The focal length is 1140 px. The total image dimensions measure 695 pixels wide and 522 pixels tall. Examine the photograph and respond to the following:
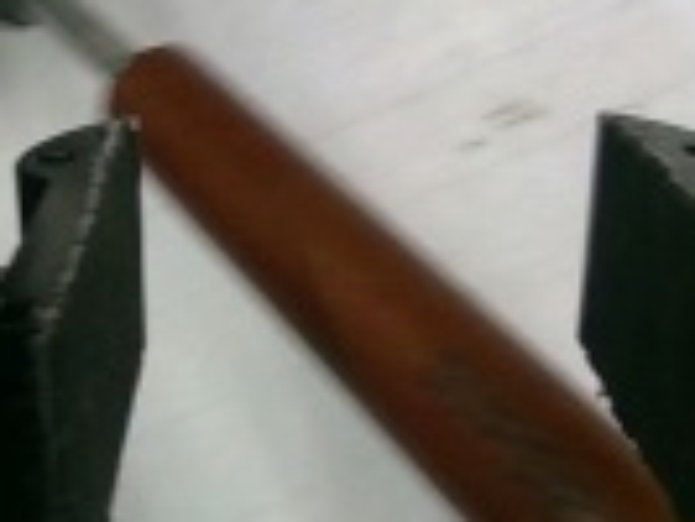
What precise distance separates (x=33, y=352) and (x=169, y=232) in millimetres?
141

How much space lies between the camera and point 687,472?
0.301 feet

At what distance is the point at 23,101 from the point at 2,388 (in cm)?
16.5

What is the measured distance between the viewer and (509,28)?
218mm

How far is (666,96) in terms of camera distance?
0.687 ft

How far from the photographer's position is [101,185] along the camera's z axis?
0.091 metres

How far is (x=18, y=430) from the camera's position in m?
0.071

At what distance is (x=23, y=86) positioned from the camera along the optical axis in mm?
226

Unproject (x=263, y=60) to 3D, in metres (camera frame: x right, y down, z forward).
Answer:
(-0.017, -0.040, 0.222)

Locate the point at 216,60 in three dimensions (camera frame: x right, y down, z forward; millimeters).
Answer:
(-26, -40, 223)

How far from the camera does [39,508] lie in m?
0.073

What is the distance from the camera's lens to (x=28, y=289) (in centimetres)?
7.4

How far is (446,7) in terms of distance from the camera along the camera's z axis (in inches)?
8.74

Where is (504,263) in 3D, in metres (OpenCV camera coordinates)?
(0.027, 0.000, 0.201)
